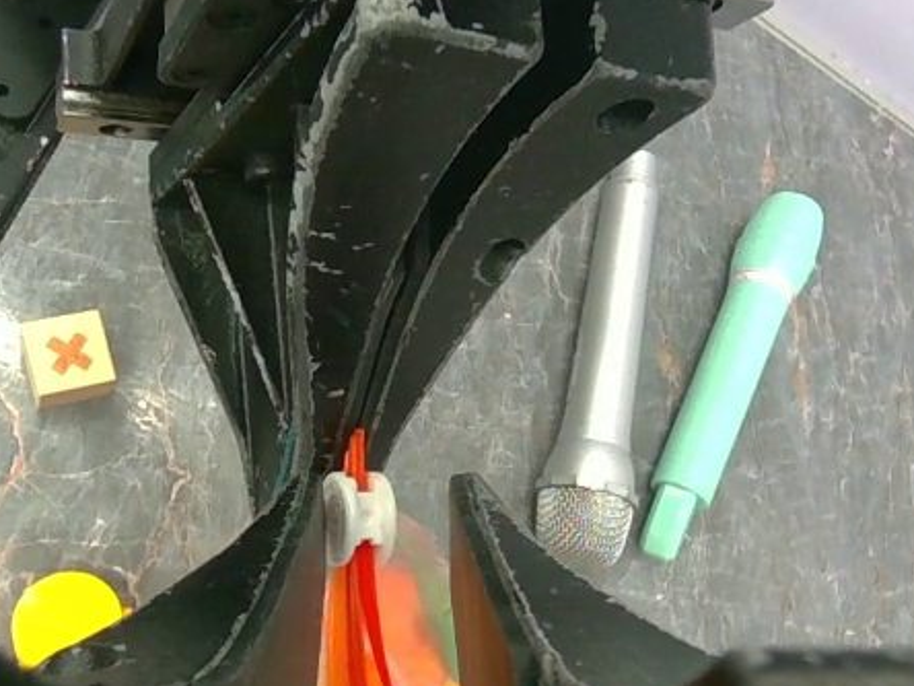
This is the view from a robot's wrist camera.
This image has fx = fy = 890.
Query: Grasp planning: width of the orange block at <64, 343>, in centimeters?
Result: 3.1
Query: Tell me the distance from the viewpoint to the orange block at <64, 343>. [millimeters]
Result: 348
